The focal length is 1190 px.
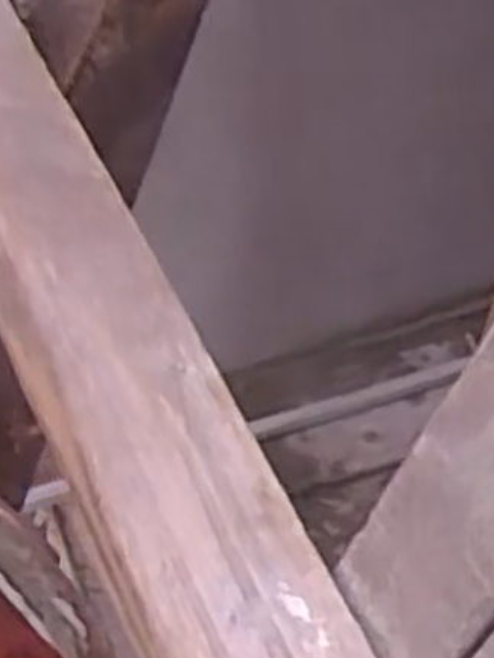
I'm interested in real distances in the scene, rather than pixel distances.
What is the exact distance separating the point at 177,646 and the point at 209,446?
0.050m

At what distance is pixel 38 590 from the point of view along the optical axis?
0.416 metres

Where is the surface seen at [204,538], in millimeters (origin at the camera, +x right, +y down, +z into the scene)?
(-10, 47, 264)

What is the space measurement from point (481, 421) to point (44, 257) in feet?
0.430

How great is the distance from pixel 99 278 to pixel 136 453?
0.170 feet

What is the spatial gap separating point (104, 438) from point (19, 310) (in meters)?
0.046

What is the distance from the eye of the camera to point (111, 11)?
1.346 feet

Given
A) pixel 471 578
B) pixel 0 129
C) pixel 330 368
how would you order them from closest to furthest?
1. pixel 471 578
2. pixel 0 129
3. pixel 330 368

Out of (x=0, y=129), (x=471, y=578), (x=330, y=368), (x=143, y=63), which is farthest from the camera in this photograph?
(x=330, y=368)

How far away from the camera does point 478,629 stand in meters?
0.226

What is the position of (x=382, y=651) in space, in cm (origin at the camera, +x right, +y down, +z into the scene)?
(2.9, 6.9, 24.9)

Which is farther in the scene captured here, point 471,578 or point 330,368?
point 330,368

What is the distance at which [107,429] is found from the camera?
28.0 cm

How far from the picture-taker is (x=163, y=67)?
44.0 centimetres

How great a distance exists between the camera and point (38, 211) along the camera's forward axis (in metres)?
0.319

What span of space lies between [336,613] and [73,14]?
9.14 inches

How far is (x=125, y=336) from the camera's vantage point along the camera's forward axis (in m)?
0.296

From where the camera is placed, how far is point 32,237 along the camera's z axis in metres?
0.310

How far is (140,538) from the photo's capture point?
0.872 ft

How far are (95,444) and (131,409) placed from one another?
12 millimetres

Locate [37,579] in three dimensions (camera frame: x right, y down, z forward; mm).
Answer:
(-75, 90, 418)

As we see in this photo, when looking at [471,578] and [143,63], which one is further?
[143,63]
